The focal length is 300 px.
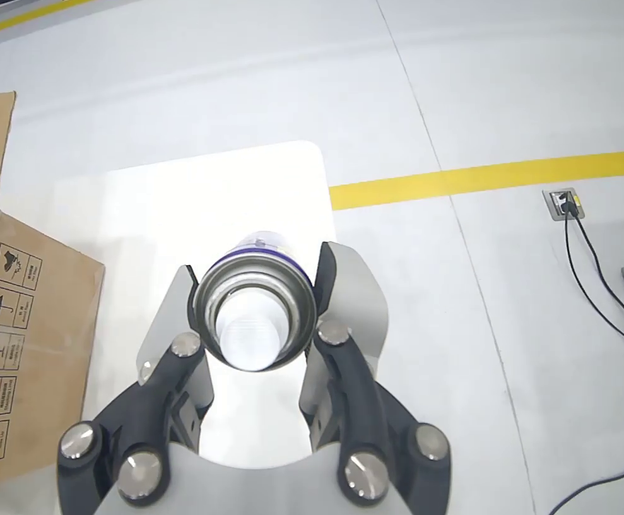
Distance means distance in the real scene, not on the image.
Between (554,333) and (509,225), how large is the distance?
342 mm

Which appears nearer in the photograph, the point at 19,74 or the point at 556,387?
the point at 556,387

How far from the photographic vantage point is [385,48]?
4.421 ft

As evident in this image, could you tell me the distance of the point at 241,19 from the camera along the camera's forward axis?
4.753 ft

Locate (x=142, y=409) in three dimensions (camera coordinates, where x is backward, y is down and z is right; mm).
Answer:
(-64, 36, -39)

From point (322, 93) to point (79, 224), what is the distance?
112.4cm

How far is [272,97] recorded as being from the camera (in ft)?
4.113

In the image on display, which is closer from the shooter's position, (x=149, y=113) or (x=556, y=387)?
(x=556, y=387)

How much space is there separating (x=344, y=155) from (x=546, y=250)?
0.716 m

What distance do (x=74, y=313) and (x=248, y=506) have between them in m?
0.375

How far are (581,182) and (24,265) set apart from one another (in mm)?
1501

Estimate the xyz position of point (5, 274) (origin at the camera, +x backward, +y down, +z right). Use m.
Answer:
(-0.230, 0.017, -0.276)

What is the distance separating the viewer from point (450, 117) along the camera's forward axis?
121.4 centimetres

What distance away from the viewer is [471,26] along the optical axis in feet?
4.595

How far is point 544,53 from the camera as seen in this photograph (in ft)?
4.397

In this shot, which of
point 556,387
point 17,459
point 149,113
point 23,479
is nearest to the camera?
point 17,459

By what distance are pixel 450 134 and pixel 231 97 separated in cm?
88.9

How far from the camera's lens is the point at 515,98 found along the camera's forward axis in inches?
49.27

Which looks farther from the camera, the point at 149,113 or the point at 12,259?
the point at 149,113

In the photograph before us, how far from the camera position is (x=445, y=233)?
1.045 m

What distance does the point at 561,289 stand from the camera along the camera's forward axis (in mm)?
995

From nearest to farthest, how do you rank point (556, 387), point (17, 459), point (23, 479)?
1. point (17, 459)
2. point (23, 479)
3. point (556, 387)

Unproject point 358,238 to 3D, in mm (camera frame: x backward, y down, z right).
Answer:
(-1032, -41, 138)
